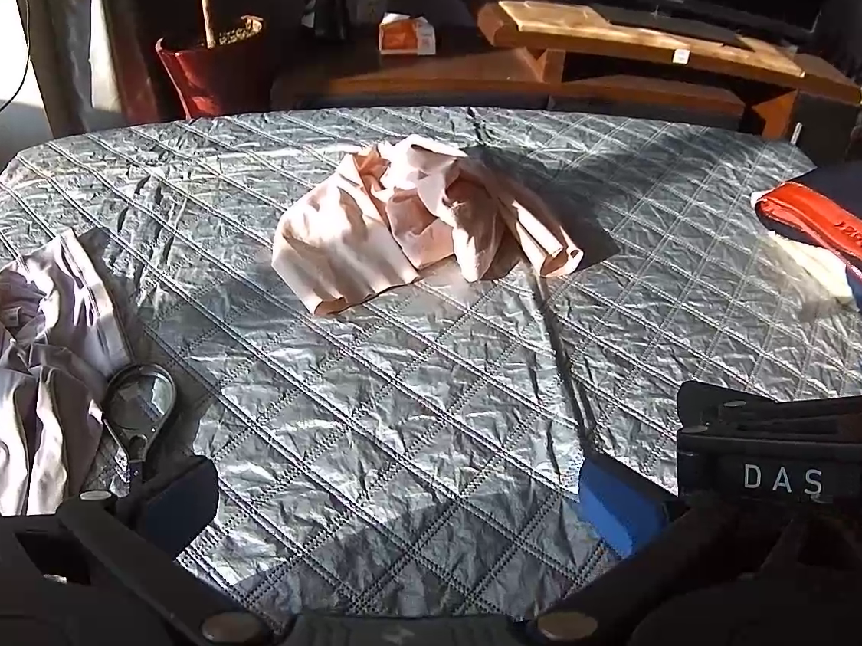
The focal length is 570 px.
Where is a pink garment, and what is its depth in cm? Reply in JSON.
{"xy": [405, 206], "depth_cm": 43.0}
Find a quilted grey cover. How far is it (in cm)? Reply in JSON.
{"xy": [397, 448], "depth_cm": 31.8}
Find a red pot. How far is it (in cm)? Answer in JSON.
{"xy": [222, 78], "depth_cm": 84.4}
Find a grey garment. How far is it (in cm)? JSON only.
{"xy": [35, 362], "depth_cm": 32.3}
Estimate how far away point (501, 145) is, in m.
0.545
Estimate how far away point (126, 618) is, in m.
0.056
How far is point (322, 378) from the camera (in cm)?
35.0
